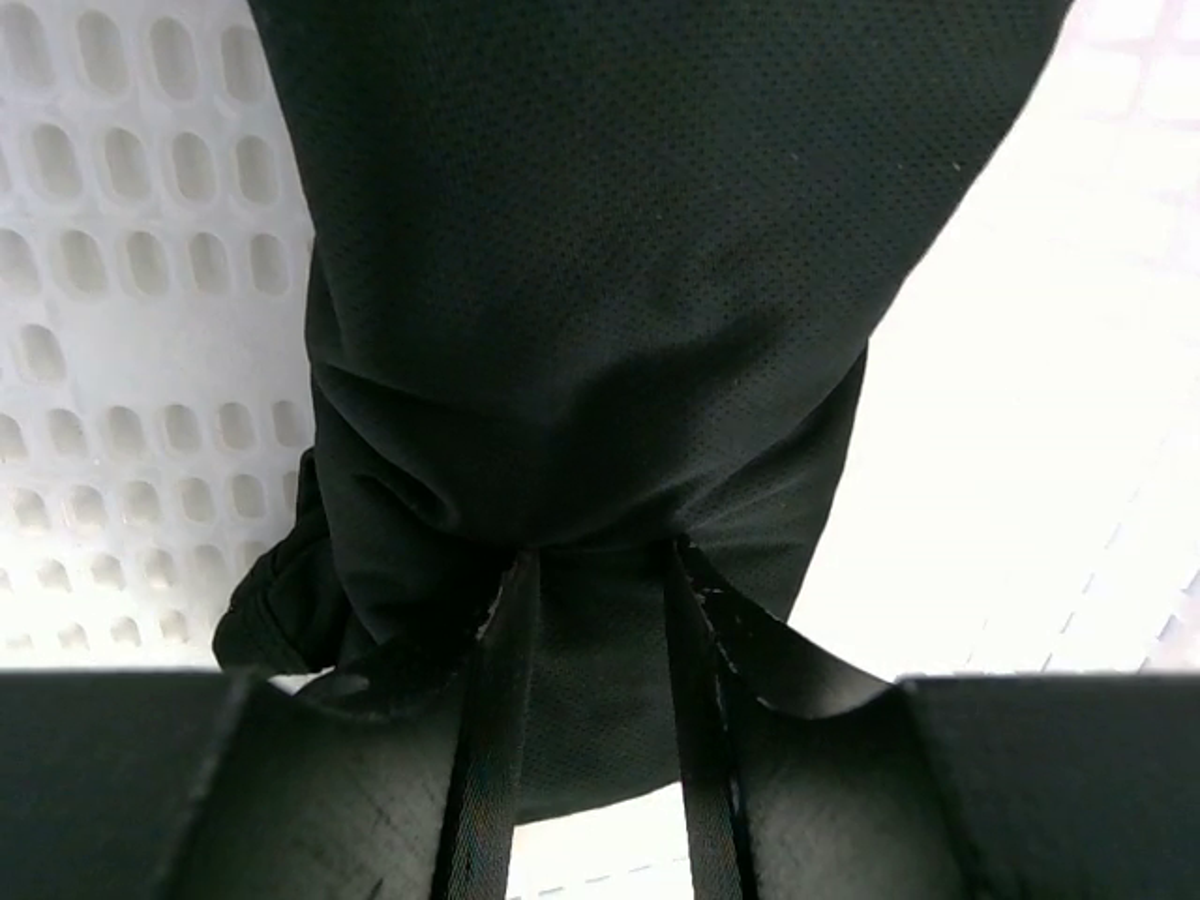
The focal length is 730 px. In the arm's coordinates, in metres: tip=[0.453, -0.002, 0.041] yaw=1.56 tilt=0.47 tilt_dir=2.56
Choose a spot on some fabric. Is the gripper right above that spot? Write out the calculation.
Fabric: at (623, 229)
Where the gripper would land: (597, 542)
Error right in the image ≈ -0.003 m
Error up in the image ≈ 0.068 m
Image right, in the arm's axes = (cos(yaw), sin(yaw)) = (cos(1.56), sin(1.56)) = (0.011, 1.000)
Image up, in the arm's axes = (-sin(yaw), cos(yaw)) = (-1.000, 0.011)
Move = error right × image right + error up × image up = -0.003 × (0.011, 1.000) + 0.068 × (-1.000, 0.011) = (-0.068, -0.002) m
Goal = tip + move = (0.453, -0.002) + (-0.068, -0.002) = (0.385, -0.004) m
Length of the move = √((-0.068)² + (-0.002)²) = 0.068 m
Lined up (within 0.02 m)? 0.068 ≥ 0.02, so no
